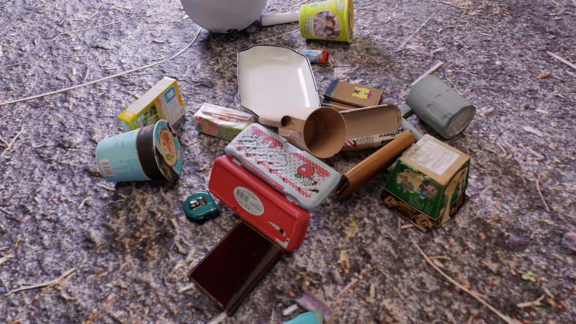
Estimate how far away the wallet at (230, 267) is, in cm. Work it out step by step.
Endpoints: (264, 235), (207, 295)
Real size ≈ 12.3 cm
Size in the image = √((264 - 207)² + (295 - 235)²) = 83 px
Focal length ≈ 410 px
Depth = focal length × real size / size in the image = 410 × 12.3 / 83 = 60.8 cm
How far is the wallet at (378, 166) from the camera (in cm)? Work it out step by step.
Endpoints: (336, 192), (415, 137)
Real size ≈ 15.8 cm
Size in the image = √((415 - 336)² + (192 - 137)²) = 96 px
Depth = focal length × real size / size in the image = 410 × 15.8 / 96 = 67.5 cm
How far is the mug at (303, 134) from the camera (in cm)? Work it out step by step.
Endpoints: (261, 115), (337, 153)
Real size ≈ 14.5 cm
Size in the image = √((337 - 261)² + (153 - 115)²) = 85 px
Depth = focal length × real size / size in the image = 410 × 14.5 / 85 = 69.9 cm
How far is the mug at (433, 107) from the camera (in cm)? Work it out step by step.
Endpoints: (410, 89), (471, 121)
Real size ≈ 13.3 cm
Size in the image = √((471 - 410)² + (121 - 89)²) = 69 px
Depth = focal length × real size / size in the image = 410 × 13.3 / 69 = 79.0 cm
